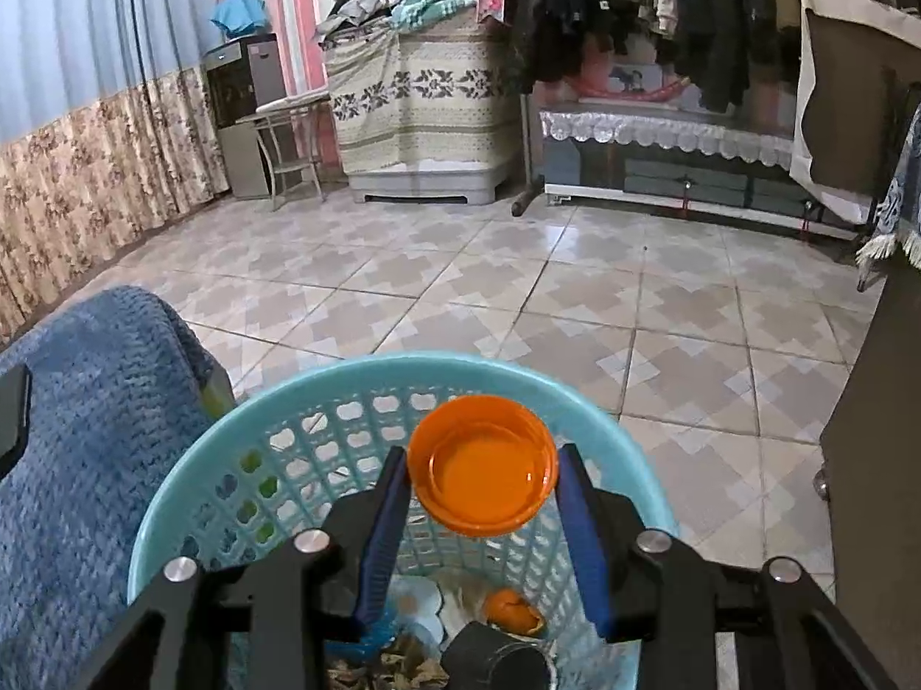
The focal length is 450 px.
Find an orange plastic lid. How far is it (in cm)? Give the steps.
Pixel: (483, 466)
Endpoints: (422, 419), (539, 508)
Size in pixels = sqrt((539 - 422)^2 + (508 - 419)^2) = 147 px
Physical size: about 3.8 cm
Distance from the camera = focal length * physical size / size in pixels = 450 * 3.8 / 147 = 11.6 cm
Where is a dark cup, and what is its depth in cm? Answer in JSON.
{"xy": [502, 669], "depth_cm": 23.6}
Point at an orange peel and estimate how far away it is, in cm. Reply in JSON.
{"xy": [513, 613], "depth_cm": 31.5}
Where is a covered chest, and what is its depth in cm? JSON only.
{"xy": [421, 98], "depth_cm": 165.5}
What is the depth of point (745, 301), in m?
1.16
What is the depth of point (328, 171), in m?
2.38
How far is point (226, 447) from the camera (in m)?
0.22
